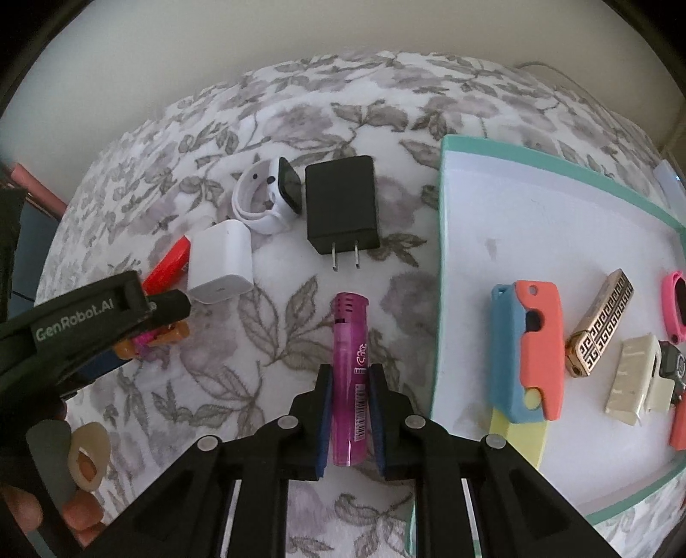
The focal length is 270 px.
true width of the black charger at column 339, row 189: 3.9 centimeters.
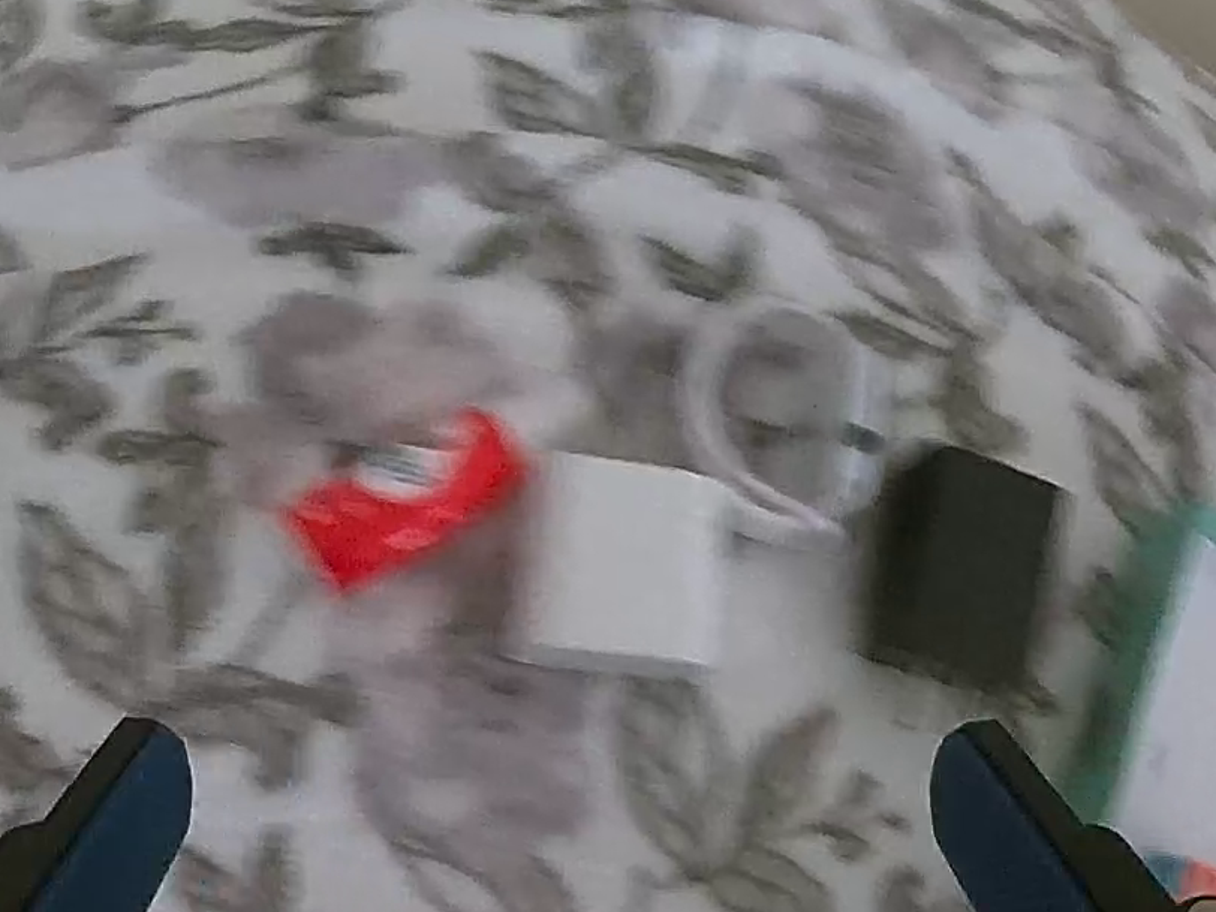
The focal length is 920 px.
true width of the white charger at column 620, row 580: 4.3 centimeters.
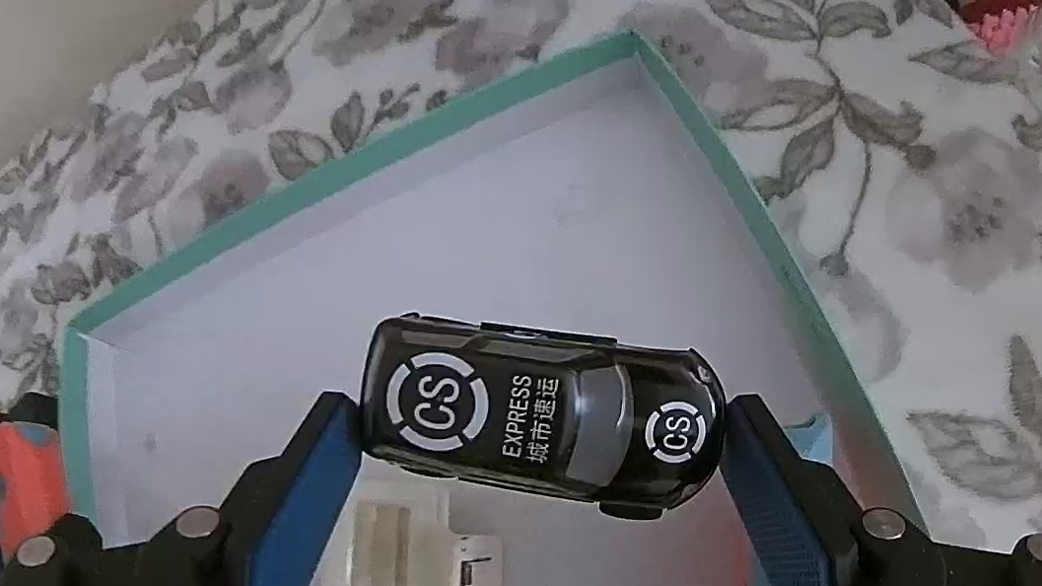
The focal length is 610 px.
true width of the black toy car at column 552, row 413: 2.9 centimeters.
